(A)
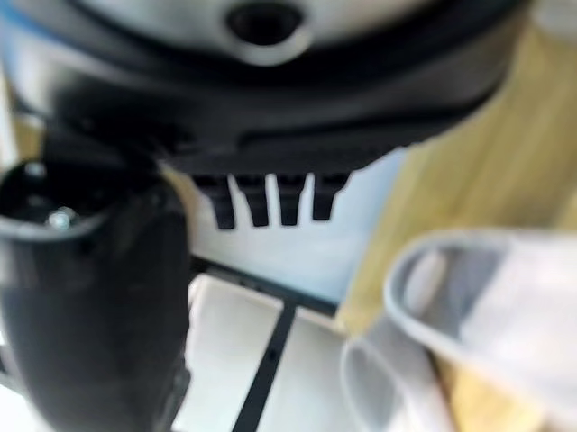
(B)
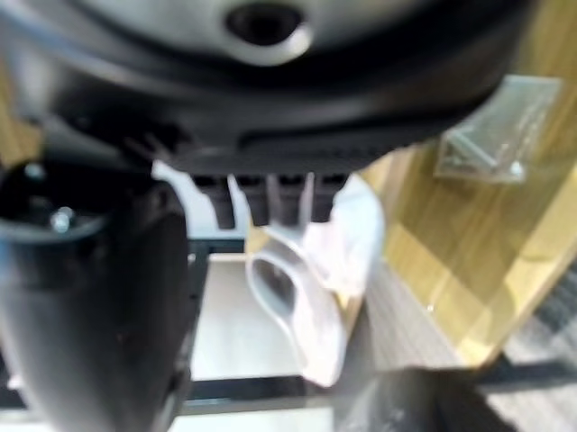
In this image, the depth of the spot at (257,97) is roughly 5.0 cm.
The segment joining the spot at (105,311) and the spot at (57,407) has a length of 3.4 cm.
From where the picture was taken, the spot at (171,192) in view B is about 7.4 cm away.
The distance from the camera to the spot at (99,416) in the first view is 7.5 cm.
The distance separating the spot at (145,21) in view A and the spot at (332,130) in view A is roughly 3.7 cm.
